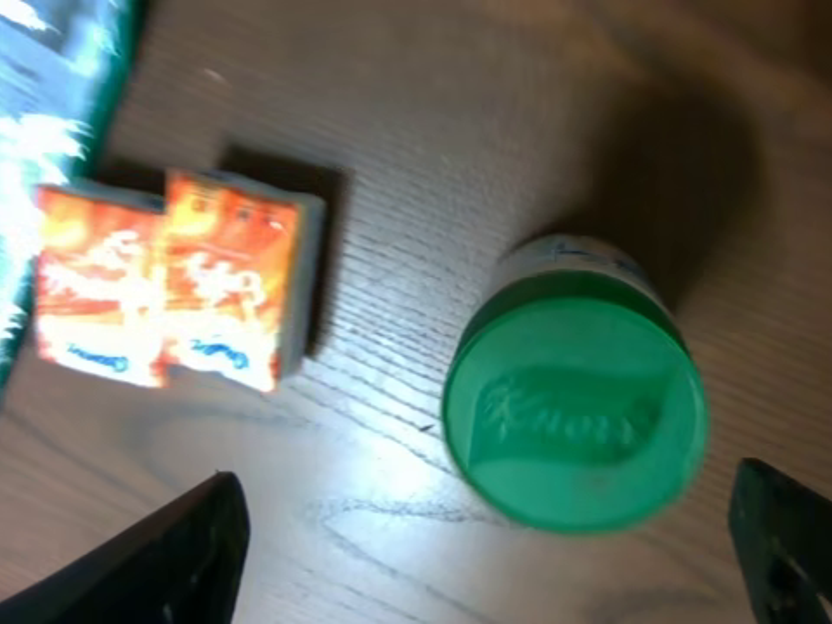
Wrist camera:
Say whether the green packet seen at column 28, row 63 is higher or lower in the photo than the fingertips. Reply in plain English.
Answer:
In the photo, the green packet seen at column 28, row 63 appears higher than the fingertips.
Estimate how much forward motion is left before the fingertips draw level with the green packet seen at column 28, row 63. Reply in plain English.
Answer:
Moving straight along its axis, the tool tip reaches the level of the green packet seen at column 28, row 63 after 15.1 cm.
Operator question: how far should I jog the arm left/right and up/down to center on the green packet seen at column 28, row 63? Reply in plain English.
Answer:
In the plane normal to the approach direction, the tool must move to align with the green packet seen at column 28, row 63 by 16.6 cm to the left and 6.9 cm up.
